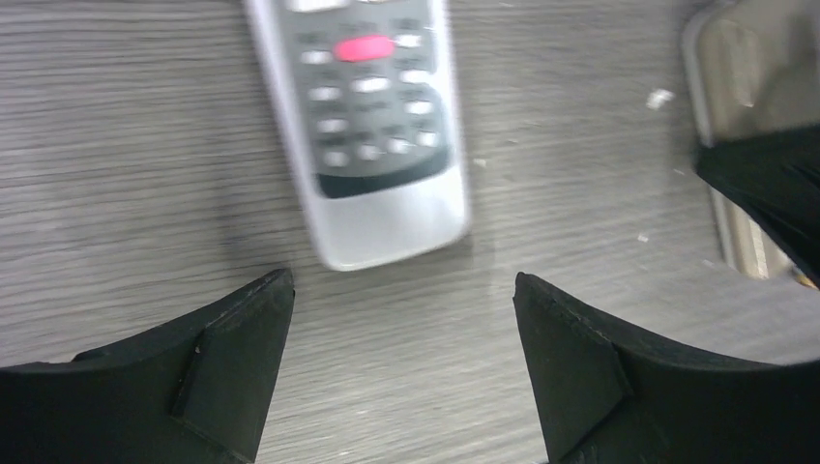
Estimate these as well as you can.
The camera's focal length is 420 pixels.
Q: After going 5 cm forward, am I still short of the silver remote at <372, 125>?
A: no
